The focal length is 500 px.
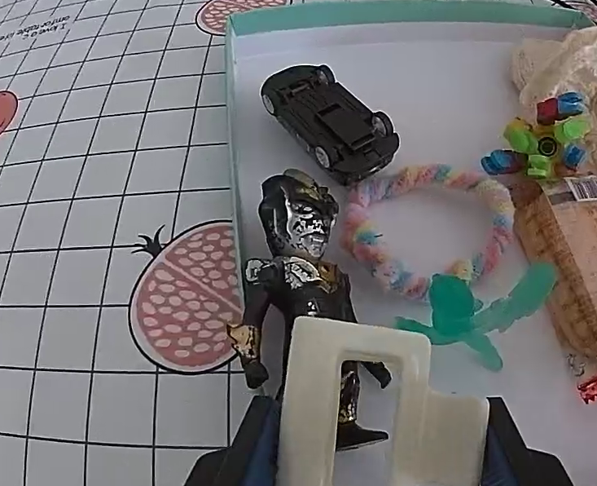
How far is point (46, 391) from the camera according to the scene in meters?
0.183

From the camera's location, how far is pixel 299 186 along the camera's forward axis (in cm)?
19.3

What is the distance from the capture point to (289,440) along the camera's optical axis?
0.351ft

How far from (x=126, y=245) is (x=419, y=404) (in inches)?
6.21

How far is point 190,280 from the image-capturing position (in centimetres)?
20.8

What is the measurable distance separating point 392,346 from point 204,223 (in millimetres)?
131

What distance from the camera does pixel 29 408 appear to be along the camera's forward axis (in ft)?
0.589

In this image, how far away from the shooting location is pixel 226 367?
0.187 meters

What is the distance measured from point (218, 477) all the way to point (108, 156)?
204 mm

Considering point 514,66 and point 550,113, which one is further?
point 514,66

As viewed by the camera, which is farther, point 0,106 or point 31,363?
point 0,106

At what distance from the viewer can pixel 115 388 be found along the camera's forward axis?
18.4 cm

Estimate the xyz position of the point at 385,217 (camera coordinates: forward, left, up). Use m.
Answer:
(0.215, -0.037, 0.011)

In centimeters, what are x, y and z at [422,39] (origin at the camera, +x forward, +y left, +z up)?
(28.2, -7.2, 12.5)

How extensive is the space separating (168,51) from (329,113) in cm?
14.2

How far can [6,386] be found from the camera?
0.185 m

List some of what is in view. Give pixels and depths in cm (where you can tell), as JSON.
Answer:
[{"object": "colourful block toy", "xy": [539, 139], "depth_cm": 20.2}, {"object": "green toy", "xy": [470, 314], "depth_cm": 14.9}, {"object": "black toy car", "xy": [331, 118], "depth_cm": 21.3}, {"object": "pastel twisted ring", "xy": [429, 228]}, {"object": "snack pack", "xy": [592, 273], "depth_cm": 17.1}]

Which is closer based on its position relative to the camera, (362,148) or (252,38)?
(362,148)
